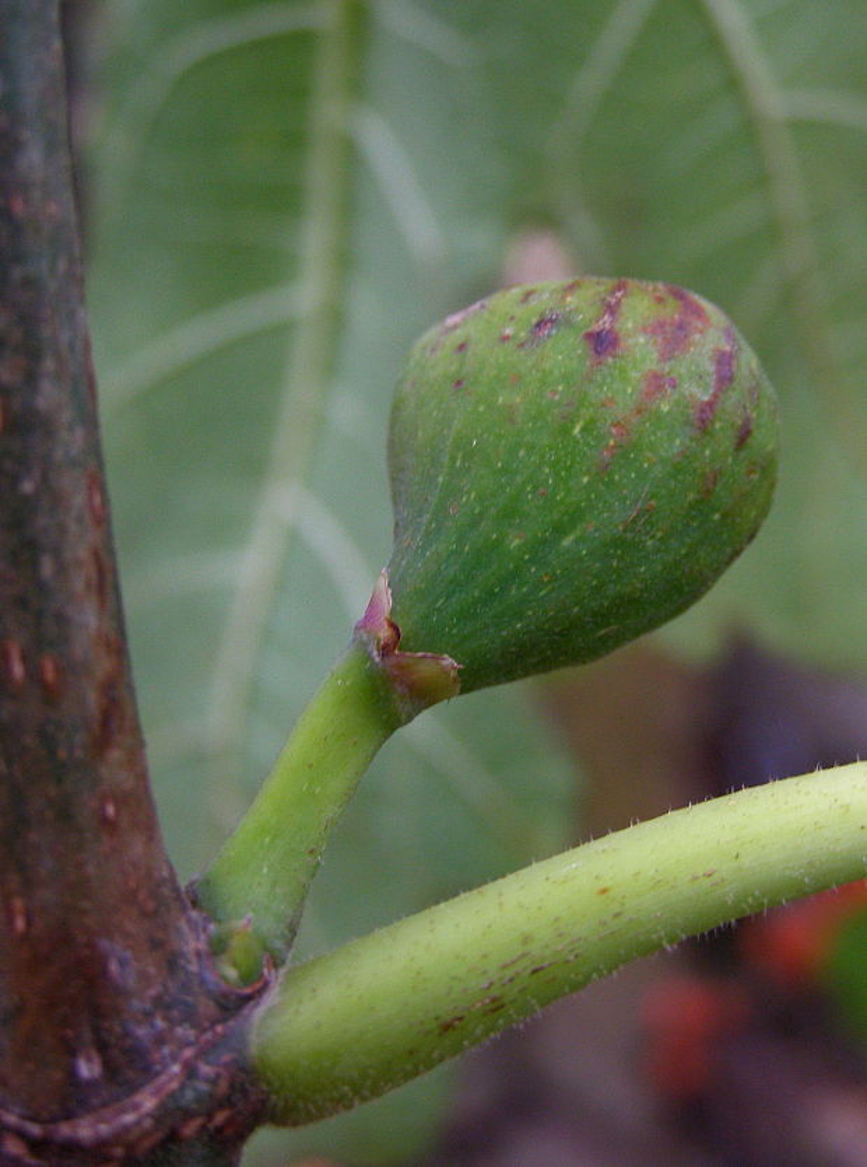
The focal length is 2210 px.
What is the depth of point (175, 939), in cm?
10.7
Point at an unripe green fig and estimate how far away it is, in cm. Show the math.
Location: (569, 473)
Endpoints: (402, 651), (720, 313)
Apparent span = sqrt((720 - 402)^2 + (651 - 313)^2) = 464 px
Real span: about 2.4 cm
Depth = focal length * real span / apparent span = 2210 * 2.4 / 464 = 11.4 cm
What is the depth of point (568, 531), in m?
0.114
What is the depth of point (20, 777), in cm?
10.3
